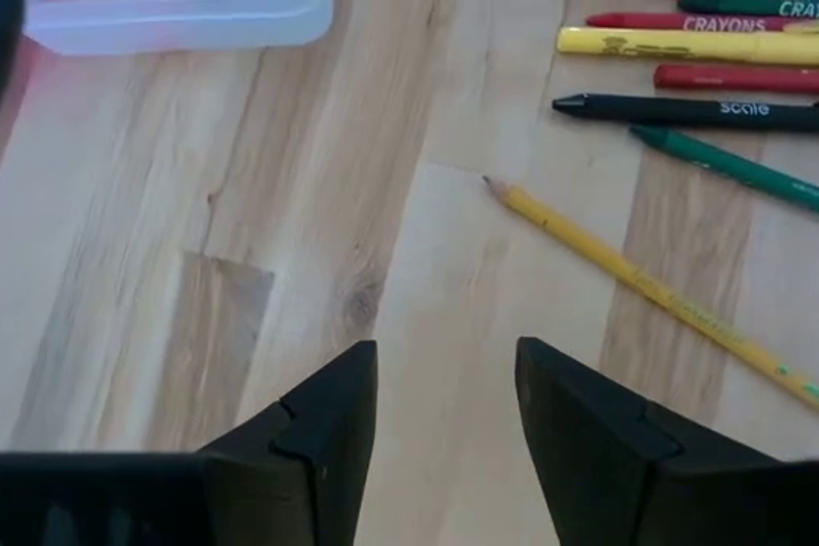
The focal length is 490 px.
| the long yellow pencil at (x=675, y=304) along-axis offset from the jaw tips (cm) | 8 |
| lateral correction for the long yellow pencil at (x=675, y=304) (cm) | right: 9 |
